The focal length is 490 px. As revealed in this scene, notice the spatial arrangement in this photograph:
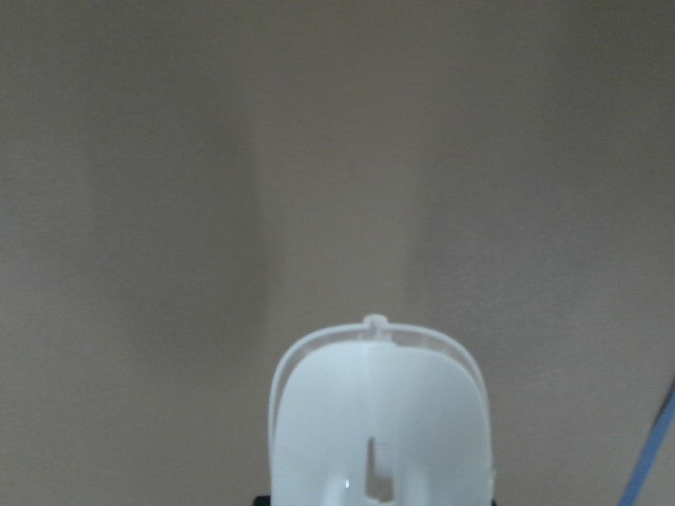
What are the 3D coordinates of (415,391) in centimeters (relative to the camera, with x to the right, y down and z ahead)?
(2.6, 4.6, 16.3)

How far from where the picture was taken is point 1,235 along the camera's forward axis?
20.0 centimetres

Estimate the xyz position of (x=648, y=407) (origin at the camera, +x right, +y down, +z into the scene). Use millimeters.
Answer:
(168, 83, 264)

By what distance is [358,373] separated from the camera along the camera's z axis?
5.99 inches

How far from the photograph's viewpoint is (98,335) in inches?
8.70

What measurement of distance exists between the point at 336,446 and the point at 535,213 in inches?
5.27

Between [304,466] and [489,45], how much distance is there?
0.537 feet

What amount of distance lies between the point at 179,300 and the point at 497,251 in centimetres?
14.4

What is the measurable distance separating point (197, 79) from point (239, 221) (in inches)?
2.29

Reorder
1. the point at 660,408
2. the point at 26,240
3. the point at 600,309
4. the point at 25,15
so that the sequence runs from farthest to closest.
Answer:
the point at 660,408 → the point at 600,309 → the point at 26,240 → the point at 25,15

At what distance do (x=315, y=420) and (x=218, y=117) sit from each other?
0.120 metres

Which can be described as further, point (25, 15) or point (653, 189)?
point (653, 189)

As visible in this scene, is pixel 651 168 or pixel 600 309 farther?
pixel 600 309

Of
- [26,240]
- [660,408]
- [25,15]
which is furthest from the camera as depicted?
[660,408]

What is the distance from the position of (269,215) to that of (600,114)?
0.471ft

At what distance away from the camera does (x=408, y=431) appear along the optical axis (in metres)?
0.158

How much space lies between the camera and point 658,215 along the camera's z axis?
0.730ft

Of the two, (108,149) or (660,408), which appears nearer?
(108,149)

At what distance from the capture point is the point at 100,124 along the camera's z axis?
0.189 meters

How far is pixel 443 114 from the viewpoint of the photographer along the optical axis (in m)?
0.195

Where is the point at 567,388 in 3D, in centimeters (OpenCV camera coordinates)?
(12.0, 7.0, 25.5)

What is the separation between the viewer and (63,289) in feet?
0.694

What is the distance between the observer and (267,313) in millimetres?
224
